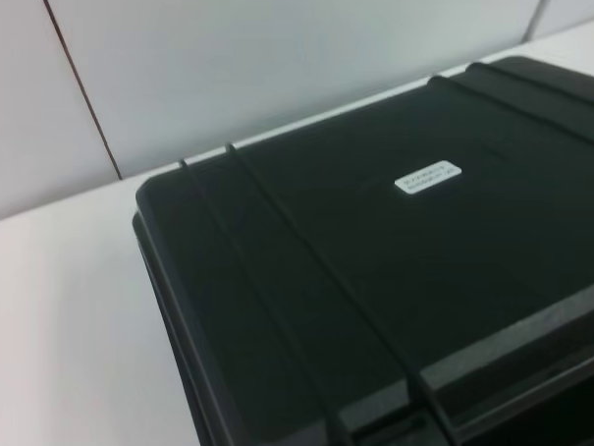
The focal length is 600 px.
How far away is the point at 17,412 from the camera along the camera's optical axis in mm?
335

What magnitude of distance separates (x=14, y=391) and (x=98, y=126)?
0.195 meters

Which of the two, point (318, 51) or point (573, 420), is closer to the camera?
point (573, 420)

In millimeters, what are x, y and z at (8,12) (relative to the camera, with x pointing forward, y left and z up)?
(347, 165, 121)

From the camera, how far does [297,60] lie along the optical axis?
0.474m

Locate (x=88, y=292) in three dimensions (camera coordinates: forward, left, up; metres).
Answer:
(0.412, 0.142, -0.047)

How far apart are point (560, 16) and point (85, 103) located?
43.8 centimetres

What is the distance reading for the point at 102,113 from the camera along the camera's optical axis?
0.434m

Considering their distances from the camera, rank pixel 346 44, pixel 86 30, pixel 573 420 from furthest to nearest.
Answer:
pixel 346 44
pixel 86 30
pixel 573 420

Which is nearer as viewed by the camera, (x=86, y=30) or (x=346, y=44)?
(x=86, y=30)

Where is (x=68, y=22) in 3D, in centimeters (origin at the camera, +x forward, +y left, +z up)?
(36.7, 13.8, 12.1)

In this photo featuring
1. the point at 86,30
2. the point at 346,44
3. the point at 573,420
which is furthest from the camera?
the point at 346,44

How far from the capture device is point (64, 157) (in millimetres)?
454

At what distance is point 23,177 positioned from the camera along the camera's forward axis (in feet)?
1.481

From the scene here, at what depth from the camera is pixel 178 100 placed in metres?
0.454

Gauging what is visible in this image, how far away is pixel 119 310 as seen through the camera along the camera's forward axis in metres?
0.395

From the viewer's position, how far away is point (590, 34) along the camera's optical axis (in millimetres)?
587

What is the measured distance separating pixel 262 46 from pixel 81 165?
0.549 feet

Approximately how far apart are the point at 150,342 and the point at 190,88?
0.627 ft

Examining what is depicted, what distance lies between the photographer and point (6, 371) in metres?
0.356

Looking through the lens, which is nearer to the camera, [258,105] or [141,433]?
[141,433]

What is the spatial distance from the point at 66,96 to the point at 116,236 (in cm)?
10.7

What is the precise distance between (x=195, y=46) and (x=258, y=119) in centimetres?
10.1
